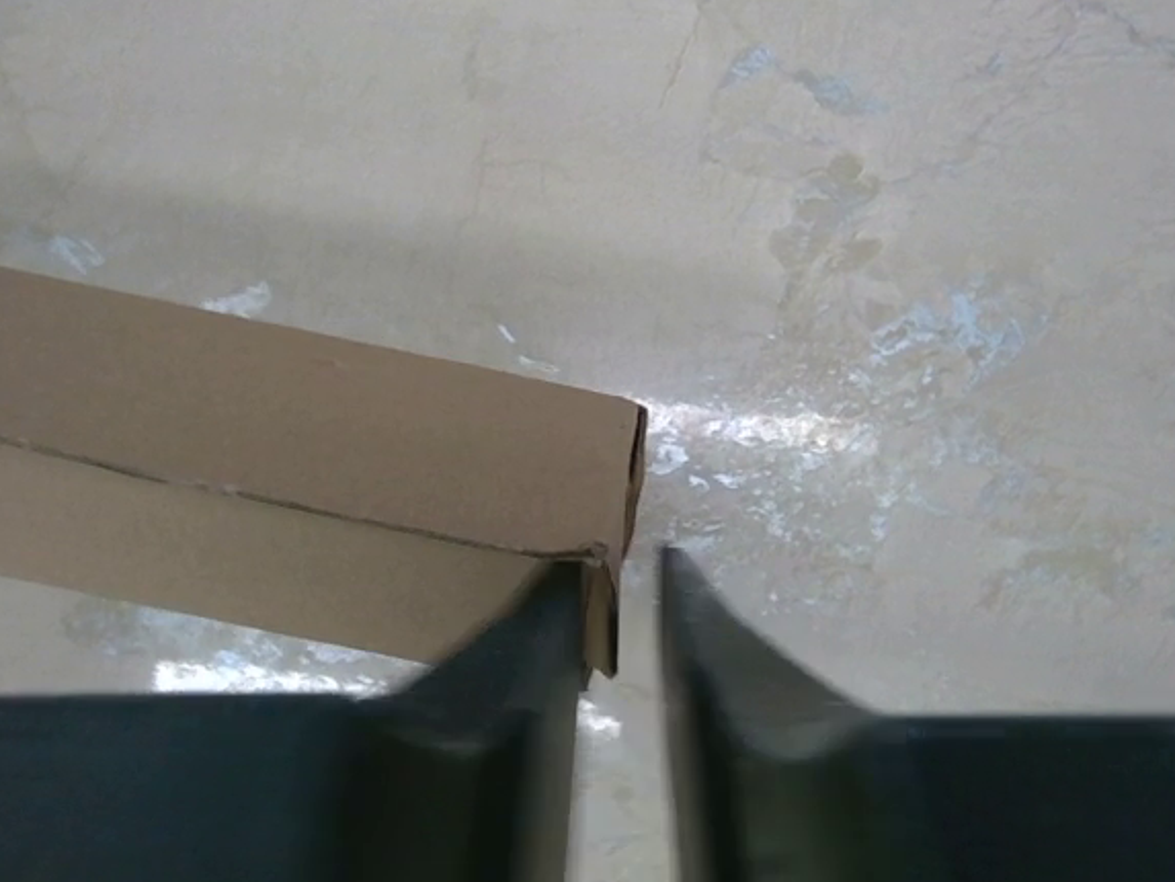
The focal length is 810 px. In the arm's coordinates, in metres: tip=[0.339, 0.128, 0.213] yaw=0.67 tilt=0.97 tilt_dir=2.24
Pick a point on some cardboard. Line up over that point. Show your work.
Cardboard: pixel (181, 458)
Where the gripper would land: (622, 552)
Error right in the picture ≈ -0.075 m
Error up in the picture ≈ 0.017 m
Picture right, in the arm's axes = (cos(yaw), sin(yaw)) = (cos(0.67), sin(0.67)) = (0.784, 0.621)
Picture up, in the arm's axes = (-sin(yaw), cos(yaw)) = (-0.621, 0.784)
Move = error right × picture right + error up × picture up = -0.075 × (0.784, 0.621) + 0.017 × (-0.621, 0.784) = (-0.069, -0.033) m
Target = tip + move = (0.339, 0.128) + (-0.069, -0.033) = (0.270, 0.095) m
Length of the move = √((-0.069)² + (-0.033)²) = 0.076 m
Lined up to begin with (within 0.02 m)? 0.076 ≥ 0.02, so no
